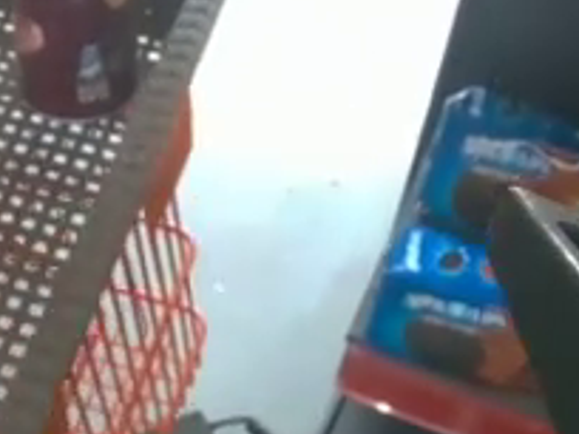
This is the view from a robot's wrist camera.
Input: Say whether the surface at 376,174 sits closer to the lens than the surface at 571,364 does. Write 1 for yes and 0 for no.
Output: 0
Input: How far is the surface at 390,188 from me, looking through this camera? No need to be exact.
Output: 143 cm.
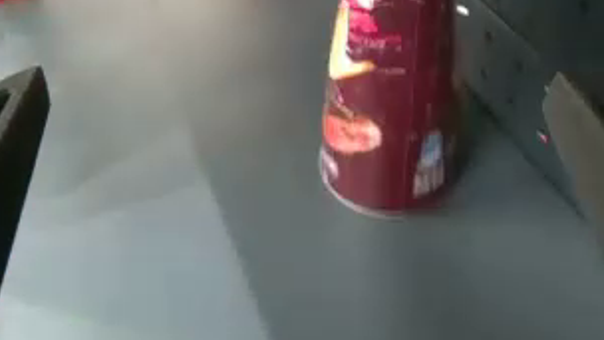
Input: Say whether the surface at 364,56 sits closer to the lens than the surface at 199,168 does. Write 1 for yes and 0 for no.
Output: 1
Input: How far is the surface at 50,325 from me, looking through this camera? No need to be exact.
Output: 29 cm.
